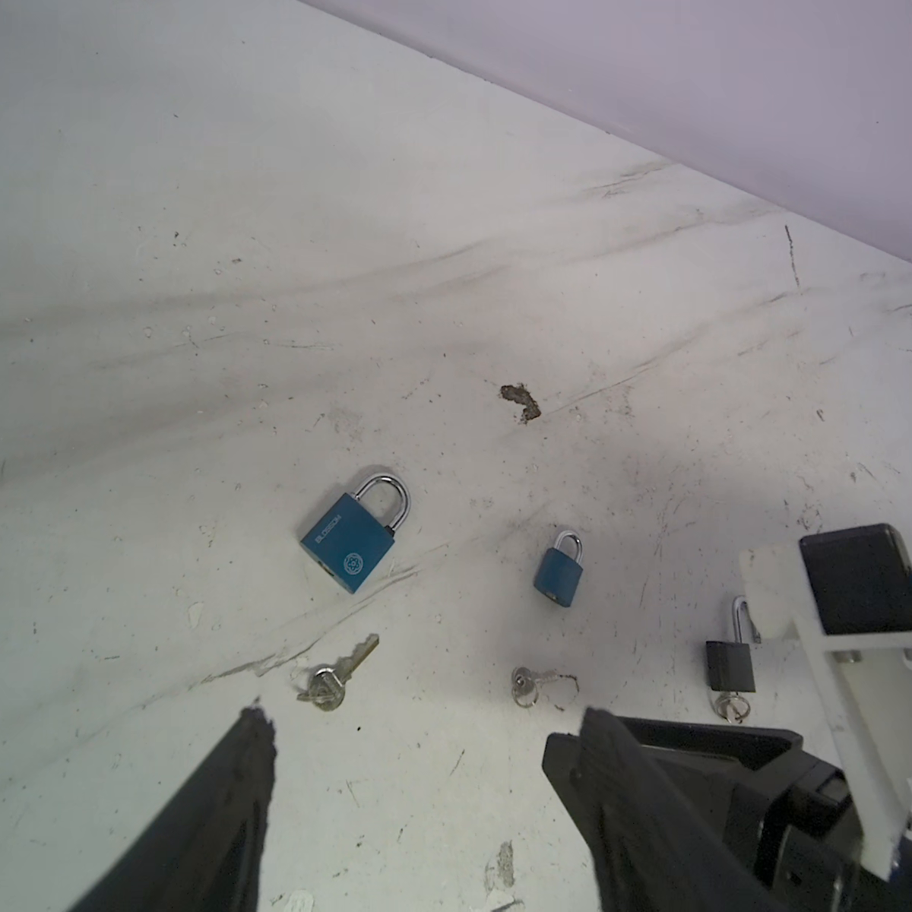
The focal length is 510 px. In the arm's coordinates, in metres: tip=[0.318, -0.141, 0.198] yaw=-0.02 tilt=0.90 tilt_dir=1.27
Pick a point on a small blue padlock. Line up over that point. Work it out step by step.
Small blue padlock: pixel (561, 568)
Going straight down, the gripper lands at: (306, 701)
Error right in the picture ≈ 0.144 m
Error up in the picture ≈ 0.067 m
Picture right, in the arm's axes = (cos(yaw), sin(yaw)) = (cos(-0.02), sin(-0.02)) = (1.000, -0.020)
Picture up, in the arm's axes = (-sin(yaw), cos(yaw)) = (0.020, 1.000)
Move = error right × picture right + error up × picture up = 0.144 × (1.000, -0.020) + 0.067 × (0.020, 1.000) = (0.145, 0.064) m
Goal = tip + move = (0.318, -0.141) + (0.145, 0.064) = (0.463, -0.077) m
Distance to move = √(0.145² + 0.064²) = 0.158 m
Lined up before the move (within 0.02 m)? 0.158 ≥ 0.02, so no
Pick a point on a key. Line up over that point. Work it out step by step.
Key: pixel (327, 679)
Going straight down, the gripper lands at: (306, 701)
Error right in the picture ≈ 0.009 m
Error up in the picture ≈ 0.010 m
Picture right, in the arm's axes = (cos(yaw), sin(yaw)) = (cos(-0.02), sin(-0.02)) = (1.000, -0.020)
Picture up, in the arm's axes = (-sin(yaw), cos(yaw)) = (0.020, 1.000)
Move = error right × picture right + error up × picture up = 0.009 × (1.000, -0.020) + 0.010 × (0.020, 1.000) = (0.009, 0.010) m
Goal = tip + move = (0.318, -0.141) + (0.009, 0.010) = (0.327, -0.131) m
Distance to move = √(0.009² + 0.010²) = 0.013 m
Lined up before the move (within 0.02 m)? 0.013 < 0.02, so yes
